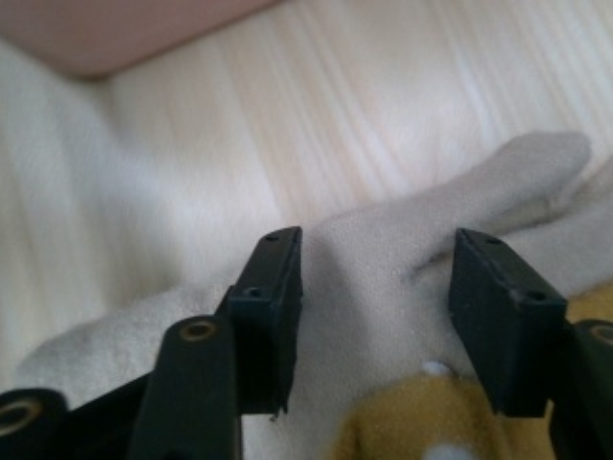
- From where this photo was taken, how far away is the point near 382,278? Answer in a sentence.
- The range from the camera to the point near 382,278 is 10.3 centimetres.
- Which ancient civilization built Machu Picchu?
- The Inca
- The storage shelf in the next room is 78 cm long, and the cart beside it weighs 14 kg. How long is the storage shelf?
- 78 cm
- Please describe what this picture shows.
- Two black gripper fingers are over a soft grey fabric item with a mustard-brown part, lying on a pale wood-grain surface with a pinkish object in the top left corner.
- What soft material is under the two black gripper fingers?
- Fabric
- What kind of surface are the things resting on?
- A pale wood-grain surface
